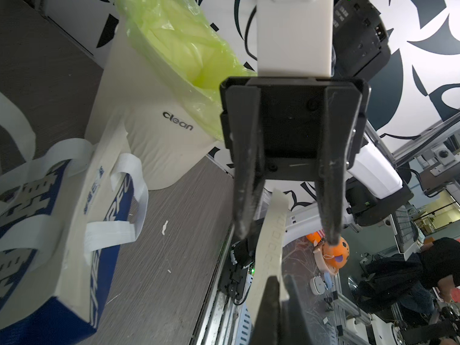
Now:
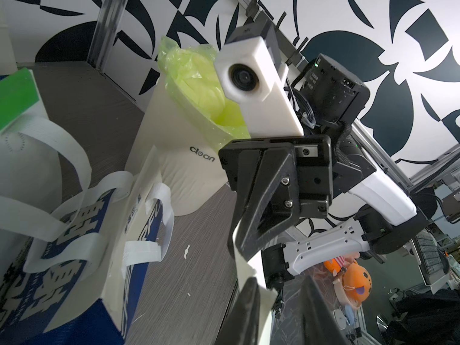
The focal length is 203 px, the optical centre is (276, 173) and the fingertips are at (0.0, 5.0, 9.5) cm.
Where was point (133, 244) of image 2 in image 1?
[97, 226]
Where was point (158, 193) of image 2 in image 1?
[126, 165]
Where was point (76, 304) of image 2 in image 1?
[25, 300]
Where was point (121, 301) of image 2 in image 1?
[87, 290]
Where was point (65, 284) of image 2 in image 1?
[12, 275]
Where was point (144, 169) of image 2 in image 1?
[105, 137]
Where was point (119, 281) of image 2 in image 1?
[82, 270]
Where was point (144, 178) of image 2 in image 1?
[106, 148]
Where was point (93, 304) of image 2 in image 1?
[45, 303]
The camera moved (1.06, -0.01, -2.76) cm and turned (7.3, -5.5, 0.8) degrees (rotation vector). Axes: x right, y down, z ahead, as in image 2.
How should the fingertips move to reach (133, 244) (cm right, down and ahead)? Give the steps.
Match in image 1: (97, 226)
Lens distortion: small
With the camera's turn undone = (97, 226) rotated by (-7.3, 5.5, -0.8) degrees = (124, 252)
Shift in x = 124 - 133 = -9 px, too small to triangulate
Depth: about 23.3 cm
Right of the camera: about -16.5 cm
Down from the camera: about 7.6 cm
From the fingertips = (right, down, depth) - fingertips = (-16.5, 7.6, 23.3) - (0.0, 5.0, 9.5) = (-16.5, 2.6, 13.8) cm
Between the fingers? no
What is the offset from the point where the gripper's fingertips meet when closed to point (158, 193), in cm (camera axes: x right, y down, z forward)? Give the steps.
Match in image 1: (126, 165)
Lens distortion: small
With the camera's turn undone = (126, 165) rotated by (-7.3, 5.5, -0.8) degrees = (154, 192)
Shift in x = 154 - 158 = -4 px, too small to triangulate
Depth: about 28.5 cm
Right of the camera: about -16.6 cm
Down from the camera: about 2.6 cm
From the fingertips = (right, down, depth) - fingertips = (-16.6, 2.6, 28.5) - (0.0, 5.0, 9.5) = (-16.6, -2.4, 19.0) cm
Between the fingers? no
